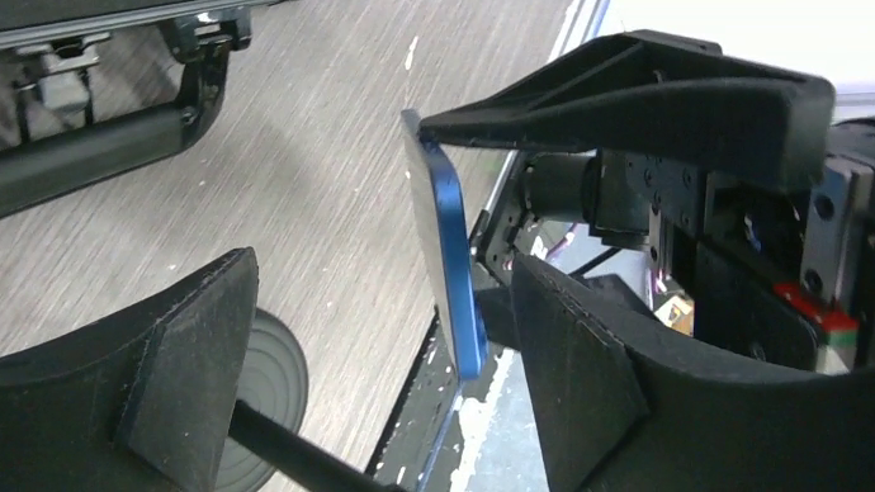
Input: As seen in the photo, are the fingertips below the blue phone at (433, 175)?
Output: Yes.
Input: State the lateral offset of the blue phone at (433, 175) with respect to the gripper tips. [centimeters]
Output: It's 1.5 cm to the right.
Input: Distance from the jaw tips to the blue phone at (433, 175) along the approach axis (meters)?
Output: Approximately 0.022 m.
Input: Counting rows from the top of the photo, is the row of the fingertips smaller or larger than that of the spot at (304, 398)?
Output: The row number is smaller for the fingertips.
